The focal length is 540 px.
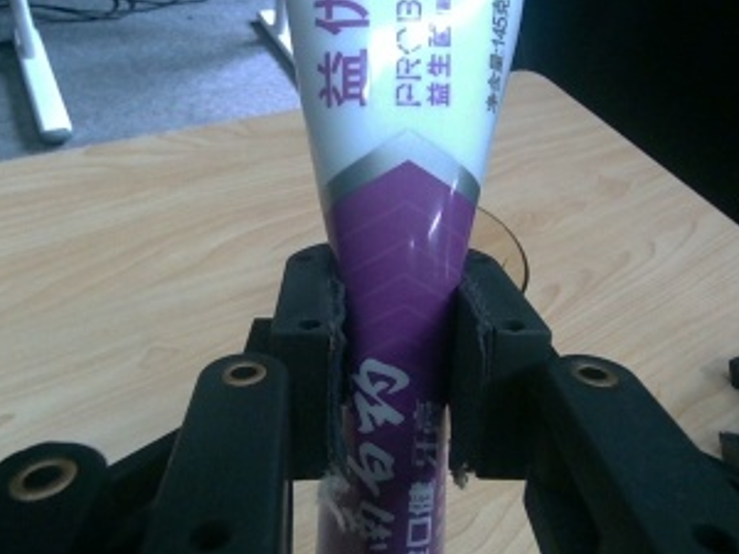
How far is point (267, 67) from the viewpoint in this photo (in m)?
1.650

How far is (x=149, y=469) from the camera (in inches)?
2.62

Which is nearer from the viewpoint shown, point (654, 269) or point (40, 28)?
point (654, 269)

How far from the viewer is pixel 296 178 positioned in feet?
1.343

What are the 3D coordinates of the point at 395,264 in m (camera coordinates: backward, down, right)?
(-0.088, -0.002, 0.004)

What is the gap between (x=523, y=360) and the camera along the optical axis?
0.078 m

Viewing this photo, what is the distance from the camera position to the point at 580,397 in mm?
69

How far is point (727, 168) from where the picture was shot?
1.170 metres

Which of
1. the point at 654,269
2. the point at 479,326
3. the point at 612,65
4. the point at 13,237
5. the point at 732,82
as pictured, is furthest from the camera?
the point at 612,65

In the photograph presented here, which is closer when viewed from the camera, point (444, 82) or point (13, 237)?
point (444, 82)

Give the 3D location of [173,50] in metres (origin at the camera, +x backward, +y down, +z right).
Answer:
(-1.606, -0.699, -0.605)

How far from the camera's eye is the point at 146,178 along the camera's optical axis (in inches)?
14.82

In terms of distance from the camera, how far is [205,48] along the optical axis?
1.655 m

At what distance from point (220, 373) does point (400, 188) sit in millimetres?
39

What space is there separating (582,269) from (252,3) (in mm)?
1879

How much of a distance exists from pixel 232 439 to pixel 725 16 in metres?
1.366

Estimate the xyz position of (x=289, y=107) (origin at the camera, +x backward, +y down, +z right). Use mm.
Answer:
(-1540, -494, -234)

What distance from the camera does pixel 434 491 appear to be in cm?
9.8

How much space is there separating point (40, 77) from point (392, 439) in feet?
5.248

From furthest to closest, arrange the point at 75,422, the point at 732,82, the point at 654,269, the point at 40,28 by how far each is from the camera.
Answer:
the point at 40,28
the point at 732,82
the point at 654,269
the point at 75,422

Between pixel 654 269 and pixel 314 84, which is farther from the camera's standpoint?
pixel 654 269

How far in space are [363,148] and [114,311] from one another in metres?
0.265

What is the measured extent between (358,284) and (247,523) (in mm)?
47
